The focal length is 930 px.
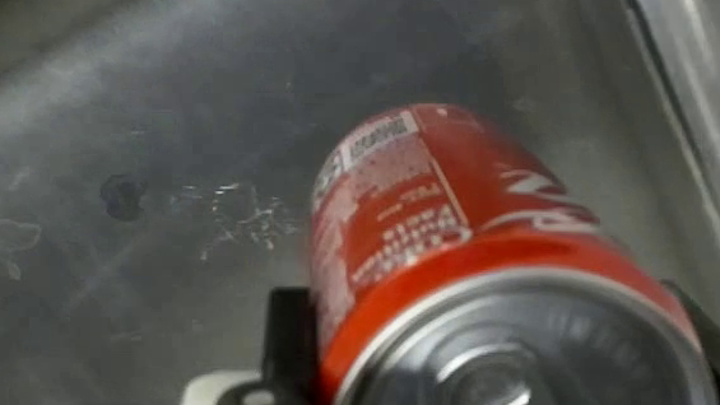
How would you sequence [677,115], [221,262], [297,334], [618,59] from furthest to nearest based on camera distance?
[221,262] > [618,59] > [677,115] > [297,334]

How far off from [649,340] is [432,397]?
0.03m

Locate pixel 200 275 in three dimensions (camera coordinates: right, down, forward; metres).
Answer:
(-0.081, 0.037, 0.464)

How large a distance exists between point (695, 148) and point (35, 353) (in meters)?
0.34

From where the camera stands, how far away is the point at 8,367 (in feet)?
1.57

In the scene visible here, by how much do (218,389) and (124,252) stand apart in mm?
343

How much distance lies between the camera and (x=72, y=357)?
483 mm

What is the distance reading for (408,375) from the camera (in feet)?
0.44

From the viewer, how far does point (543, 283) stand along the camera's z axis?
0.428ft

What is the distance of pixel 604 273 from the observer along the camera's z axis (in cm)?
13.1

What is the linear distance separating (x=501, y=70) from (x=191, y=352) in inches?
8.49

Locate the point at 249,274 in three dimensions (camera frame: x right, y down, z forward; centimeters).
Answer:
(-5.6, 3.6, 46.4)

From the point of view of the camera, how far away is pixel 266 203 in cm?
44.6

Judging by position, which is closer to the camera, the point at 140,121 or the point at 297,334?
the point at 297,334

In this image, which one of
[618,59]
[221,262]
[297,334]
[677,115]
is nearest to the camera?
[297,334]

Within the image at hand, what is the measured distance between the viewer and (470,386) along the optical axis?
0.13m

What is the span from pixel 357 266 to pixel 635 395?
46 millimetres

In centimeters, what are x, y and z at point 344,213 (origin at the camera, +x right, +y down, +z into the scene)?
(-0.3, 0.2, 17.1)

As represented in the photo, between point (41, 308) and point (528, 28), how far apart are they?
27.7cm

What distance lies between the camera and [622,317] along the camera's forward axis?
0.13 metres

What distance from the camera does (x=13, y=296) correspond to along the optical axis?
1.526 feet

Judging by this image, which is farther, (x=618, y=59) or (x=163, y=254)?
(x=163, y=254)
